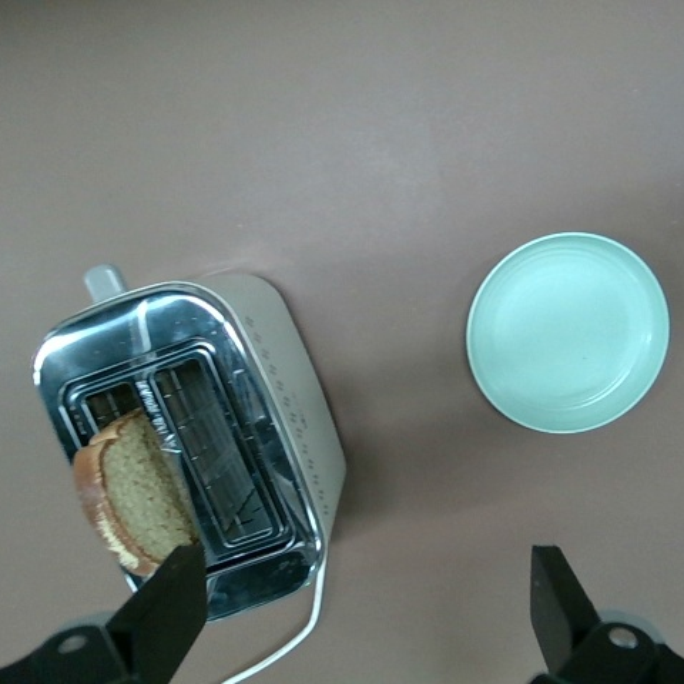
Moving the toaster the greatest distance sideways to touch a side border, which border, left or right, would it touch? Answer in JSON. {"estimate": "right"}
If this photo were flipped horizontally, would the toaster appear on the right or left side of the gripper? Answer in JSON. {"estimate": "right"}
